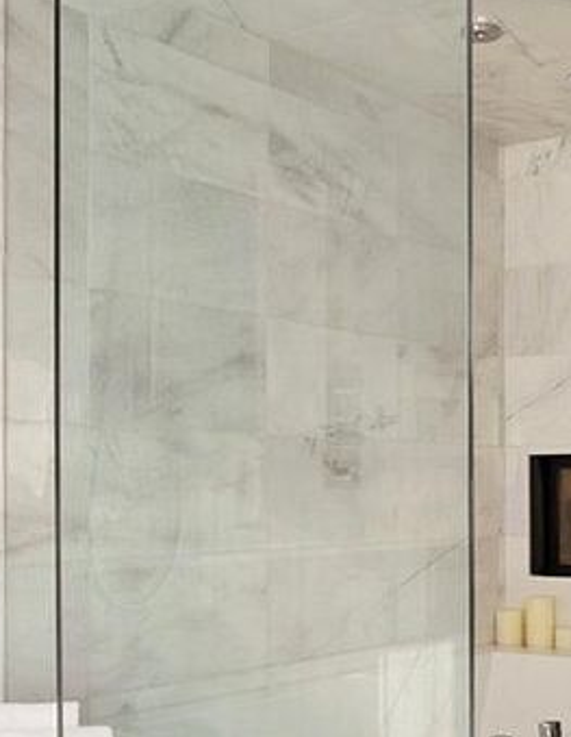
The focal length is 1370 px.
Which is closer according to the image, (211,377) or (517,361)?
(211,377)

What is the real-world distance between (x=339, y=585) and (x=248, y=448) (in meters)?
0.27

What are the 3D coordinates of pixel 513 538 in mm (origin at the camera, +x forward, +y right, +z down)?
(4589, 771, 571)

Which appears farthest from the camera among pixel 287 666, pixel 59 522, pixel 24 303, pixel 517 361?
pixel 517 361

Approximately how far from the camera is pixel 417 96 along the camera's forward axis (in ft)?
7.00

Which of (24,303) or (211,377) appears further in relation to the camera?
(24,303)

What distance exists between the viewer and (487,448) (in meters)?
4.56

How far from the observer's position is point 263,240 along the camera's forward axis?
6.12 ft

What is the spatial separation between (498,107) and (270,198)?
2546 mm

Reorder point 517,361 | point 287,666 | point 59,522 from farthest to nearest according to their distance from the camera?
point 517,361
point 287,666
point 59,522

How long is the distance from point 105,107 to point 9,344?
1.47m

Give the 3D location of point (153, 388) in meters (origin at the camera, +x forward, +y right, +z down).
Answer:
(1.66, -0.16, 0.02)

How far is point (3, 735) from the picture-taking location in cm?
250

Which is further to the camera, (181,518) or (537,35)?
(537,35)

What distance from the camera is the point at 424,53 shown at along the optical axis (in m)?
2.15

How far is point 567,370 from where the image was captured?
4.47 meters

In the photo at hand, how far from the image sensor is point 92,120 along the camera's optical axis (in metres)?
1.61

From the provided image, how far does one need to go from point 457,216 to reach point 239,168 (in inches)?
19.5

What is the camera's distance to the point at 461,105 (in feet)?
7.29

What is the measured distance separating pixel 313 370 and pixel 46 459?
1184 millimetres

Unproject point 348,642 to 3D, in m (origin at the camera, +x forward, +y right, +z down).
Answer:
(1.95, 0.09, 0.39)

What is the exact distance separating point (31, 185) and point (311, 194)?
1.12 m

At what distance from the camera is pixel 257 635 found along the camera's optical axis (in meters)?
1.81
